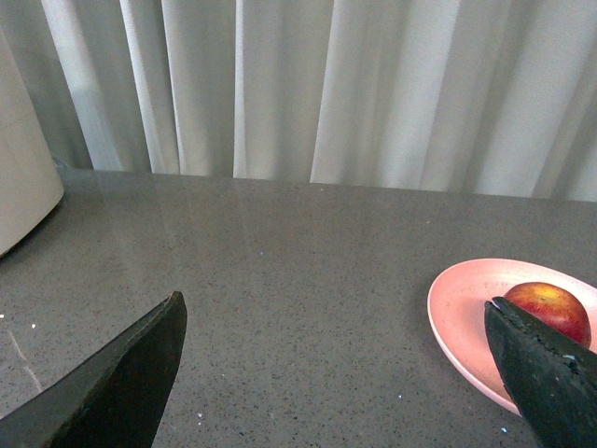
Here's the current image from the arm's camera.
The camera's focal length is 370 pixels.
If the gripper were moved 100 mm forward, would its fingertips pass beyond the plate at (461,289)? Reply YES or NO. NO
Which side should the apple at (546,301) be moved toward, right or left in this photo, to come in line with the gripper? left
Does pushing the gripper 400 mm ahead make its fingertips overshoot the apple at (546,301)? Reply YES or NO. YES
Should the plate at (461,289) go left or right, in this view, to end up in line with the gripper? left
